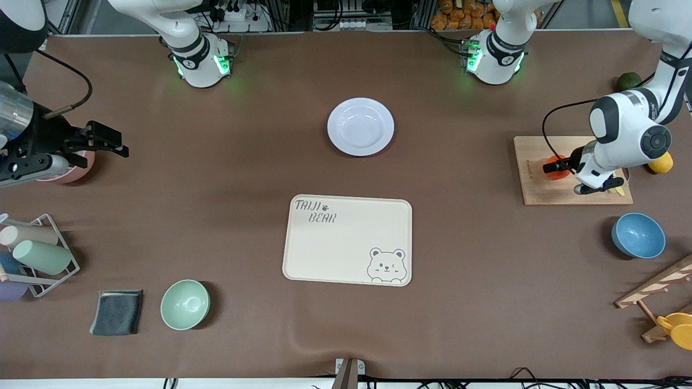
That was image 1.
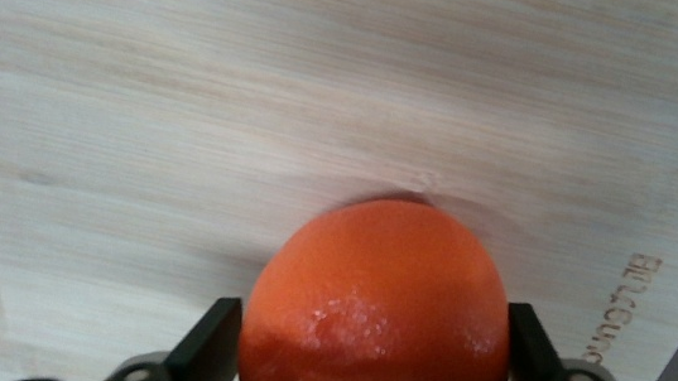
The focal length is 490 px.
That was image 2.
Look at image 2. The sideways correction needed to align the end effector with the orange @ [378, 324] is 4 mm to the right.
